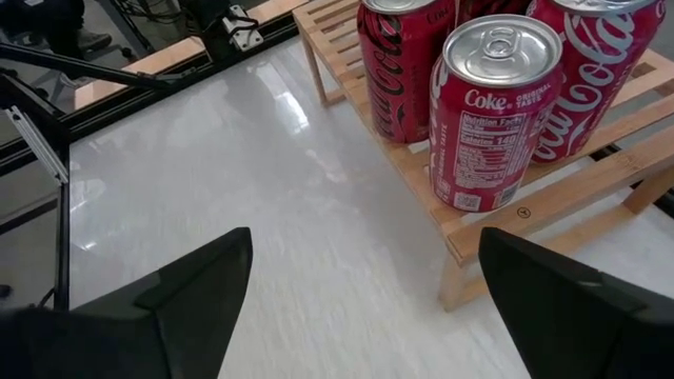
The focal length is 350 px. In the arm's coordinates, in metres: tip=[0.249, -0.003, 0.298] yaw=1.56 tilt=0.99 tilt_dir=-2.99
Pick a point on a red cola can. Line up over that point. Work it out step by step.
Red cola can: at (607, 30)
Spot straight below the gripper: (417, 372)
Gap right in the picture ≈ 0.124 m
Gap up in the picture ≈ 0.117 m
Picture right, in the arm's axes = (cos(yaw), sin(yaw)) = (cos(1.56), sin(1.56)) = (0.011, 1.000)
Picture up, in the arm's axes = (-sin(yaw), cos(yaw)) = (-1.000, 0.011)
Move = gap right × picture right + gap up × picture up = 0.124 × (0.011, 1.000) + 0.117 × (-1.000, 0.011) = (-0.116, 0.125) m
New position = tip + move = (0.249, -0.003) + (-0.116, 0.125) = (0.133, 0.122) m
Length of the move = √((-0.116)² + 0.125²) = 0.171 m
Lined up before the move (within 0.02 m)? 0.171 ≥ 0.02, so no
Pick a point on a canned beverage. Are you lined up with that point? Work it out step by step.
Canned beverage: at (497, 68)
Spot straight below the gripper: (417, 372)
Gap right in the picture ≈ 0.064 m
Gap up in the picture ≈ 0.094 m
Picture right, in the arm's axes = (cos(yaw), sin(yaw)) = (cos(1.56), sin(1.56)) = (0.011, 1.000)
Picture up, in the arm's axes = (-sin(yaw), cos(yaw)) = (-1.000, 0.011)
Move = gap right × picture right + gap up × picture up = 0.064 × (0.011, 1.000) + 0.094 × (-1.000, 0.011) = (-0.093, 0.065) m
New position = tip + move = (0.249, -0.003) + (-0.093, 0.065) = (0.156, 0.062) m
Length of the move = √((-0.093)² + 0.065²) = 0.113 m
Lined up (within 0.02 m)? 0.113 ≥ 0.02, so no
